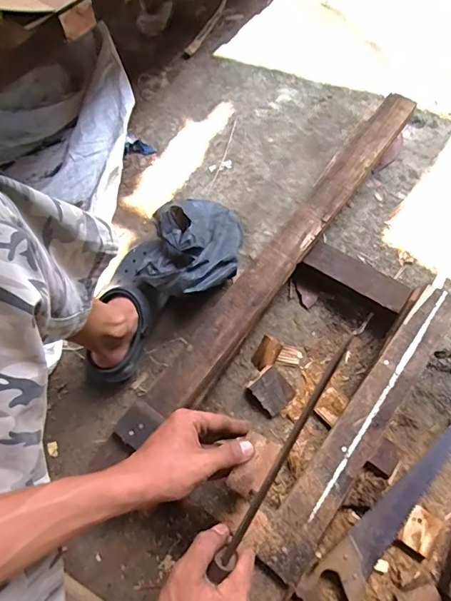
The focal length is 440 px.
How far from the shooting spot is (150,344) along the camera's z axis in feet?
2.76

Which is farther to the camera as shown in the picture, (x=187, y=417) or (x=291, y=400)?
(x=291, y=400)

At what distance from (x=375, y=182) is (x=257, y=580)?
0.78 metres

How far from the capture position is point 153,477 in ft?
1.29

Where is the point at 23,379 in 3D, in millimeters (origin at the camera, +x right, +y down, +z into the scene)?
(-171, 67, 377)

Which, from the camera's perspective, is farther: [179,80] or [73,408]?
[179,80]

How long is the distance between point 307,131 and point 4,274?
852 mm

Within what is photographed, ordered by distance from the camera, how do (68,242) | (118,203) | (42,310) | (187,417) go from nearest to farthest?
(42,310), (187,417), (68,242), (118,203)

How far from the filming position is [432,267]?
87.3cm

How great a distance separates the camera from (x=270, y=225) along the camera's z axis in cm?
91.6

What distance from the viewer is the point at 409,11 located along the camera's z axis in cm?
117.0

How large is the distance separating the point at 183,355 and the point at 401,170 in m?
0.63

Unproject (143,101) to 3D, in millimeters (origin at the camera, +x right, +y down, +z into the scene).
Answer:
(-197, -474, 1059)

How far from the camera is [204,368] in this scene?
2.307 ft

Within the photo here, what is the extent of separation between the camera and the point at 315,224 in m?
0.80

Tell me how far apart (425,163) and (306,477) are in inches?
28.25

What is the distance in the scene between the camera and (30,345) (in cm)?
36.8

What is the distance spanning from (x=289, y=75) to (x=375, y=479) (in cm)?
92.2

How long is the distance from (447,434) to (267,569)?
0.36 meters

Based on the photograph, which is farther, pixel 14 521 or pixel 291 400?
pixel 291 400

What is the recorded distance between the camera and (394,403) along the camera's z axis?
2.169 feet

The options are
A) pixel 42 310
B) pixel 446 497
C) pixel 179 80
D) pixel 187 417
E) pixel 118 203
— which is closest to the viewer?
pixel 42 310

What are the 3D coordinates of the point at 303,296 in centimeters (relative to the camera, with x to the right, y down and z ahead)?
(15.1, -0.8, 85.7)
